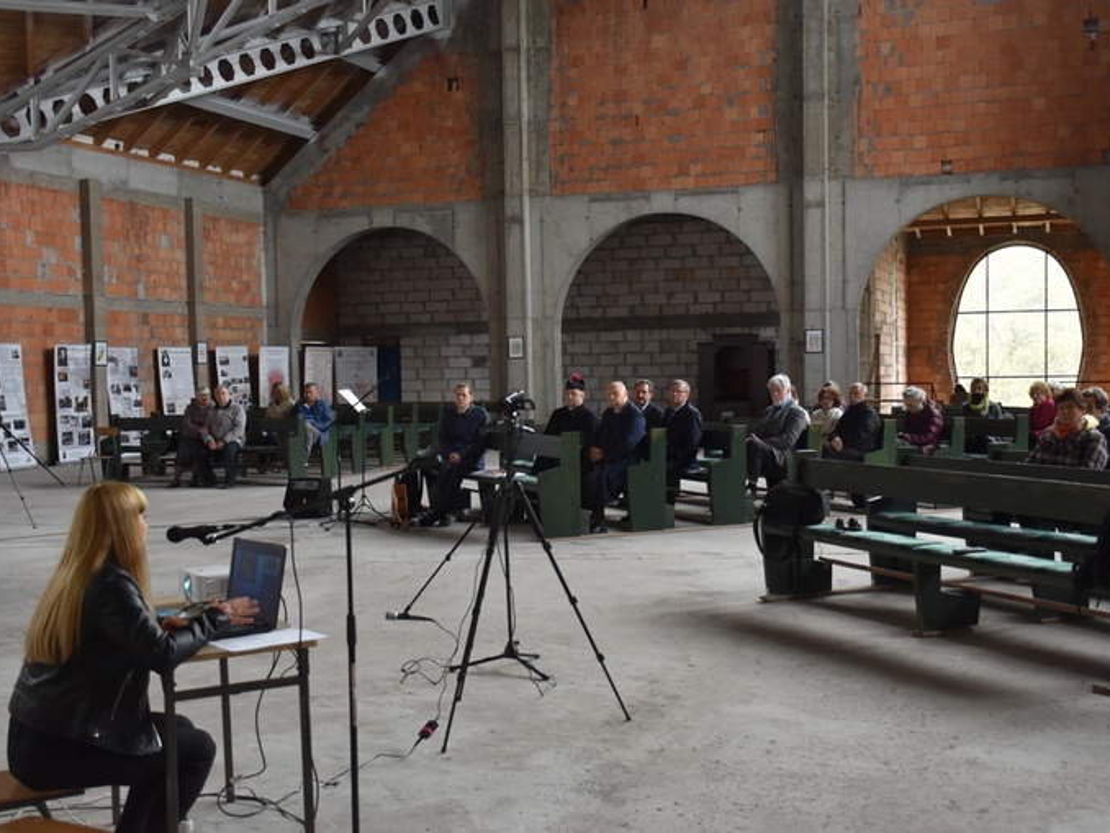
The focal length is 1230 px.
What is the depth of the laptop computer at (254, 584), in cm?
371.7
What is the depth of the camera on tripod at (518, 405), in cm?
562.9
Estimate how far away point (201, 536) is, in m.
3.48
